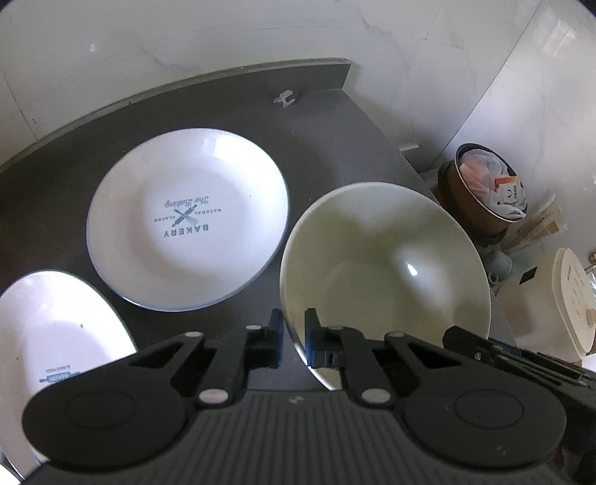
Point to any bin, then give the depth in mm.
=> (488, 190), 512 millimeters
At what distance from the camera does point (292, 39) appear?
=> 271 millimeters
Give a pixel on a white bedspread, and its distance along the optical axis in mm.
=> I don't see the white bedspread anywhere in the frame.
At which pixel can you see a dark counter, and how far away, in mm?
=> (328, 123), 325 millimeters
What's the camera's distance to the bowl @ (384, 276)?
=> 211 millimeters
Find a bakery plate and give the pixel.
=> (188, 218)
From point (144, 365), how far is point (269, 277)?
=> 160 millimeters
